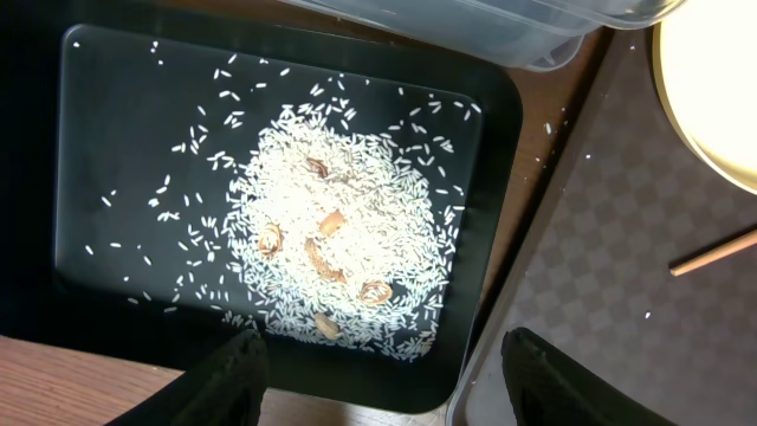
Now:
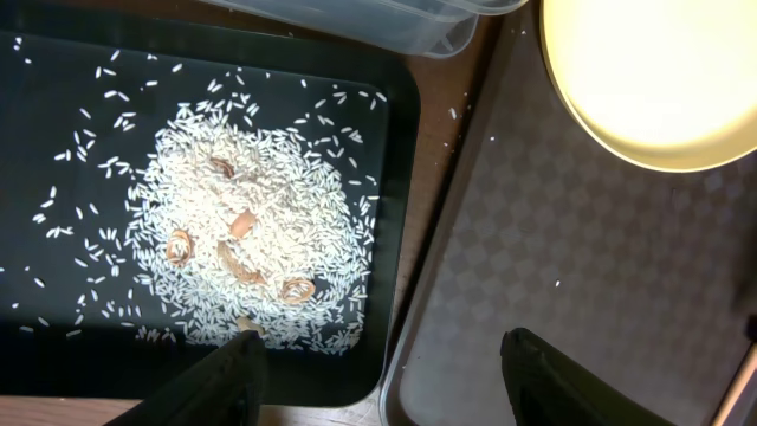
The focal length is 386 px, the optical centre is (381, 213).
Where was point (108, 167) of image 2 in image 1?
[215, 160]
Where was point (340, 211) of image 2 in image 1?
[424, 218]
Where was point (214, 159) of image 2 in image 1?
[310, 159]
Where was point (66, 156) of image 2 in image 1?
[182, 148]
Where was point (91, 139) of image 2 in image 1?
[204, 133]
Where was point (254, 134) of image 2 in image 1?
[349, 137]
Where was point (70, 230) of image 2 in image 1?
[177, 215]
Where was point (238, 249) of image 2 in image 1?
[324, 246]
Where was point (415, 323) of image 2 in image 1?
[489, 339]
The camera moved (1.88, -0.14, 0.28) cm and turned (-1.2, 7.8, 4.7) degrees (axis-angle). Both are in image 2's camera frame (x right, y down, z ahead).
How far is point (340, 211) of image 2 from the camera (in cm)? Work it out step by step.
Match in image 1: (424, 218)
Lens distortion: small
Without the rotation = (424, 218) rotated by (1.2, -7.8, -4.7) degrees = (371, 209)
Parallax in x = 371 − 340 = 31 px
Pixels from centre = 371 − 381 = -10 px
Depth = (focal length × move right − pixels from centre × move ahead) / parallax = (386 × 1.88 − (-10) × 0.28) / 31 = (725.68 − (-2.8)) / 31 = 728.48 / 31 = 23.5 cm
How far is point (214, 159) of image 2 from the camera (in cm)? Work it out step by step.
Match in image 1: (310, 159)
Lens distortion: small
Without the rotation = (310, 159) rotated by (1.2, -7.8, -4.7) degrees = (249, 157)
Parallax in x = 249 − 214 = 35 px
Pixels from centre = 249 − 381 = -132 px
Depth = (focal length × move right − pixels from centre × move ahead) / parallax = (386 × 1.88 − (-132) × 0.28) / 35 = (725.68 − (-36.96)) / 35 = 762.64 / 35 = 21.8 cm
